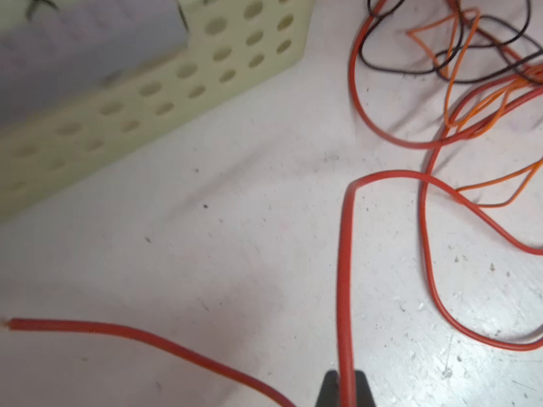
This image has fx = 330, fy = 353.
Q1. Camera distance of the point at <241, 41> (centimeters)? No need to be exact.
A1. 13 centimeters, roughly.

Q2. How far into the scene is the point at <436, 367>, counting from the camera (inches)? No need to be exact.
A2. About 6 inches.

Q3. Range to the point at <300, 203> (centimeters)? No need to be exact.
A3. Looks like 16 centimeters.

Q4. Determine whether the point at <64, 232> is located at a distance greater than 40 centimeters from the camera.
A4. nope

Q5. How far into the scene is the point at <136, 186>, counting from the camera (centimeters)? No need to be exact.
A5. That's 17 centimeters.

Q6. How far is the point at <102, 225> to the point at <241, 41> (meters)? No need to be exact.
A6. They're about 0.10 meters apart.

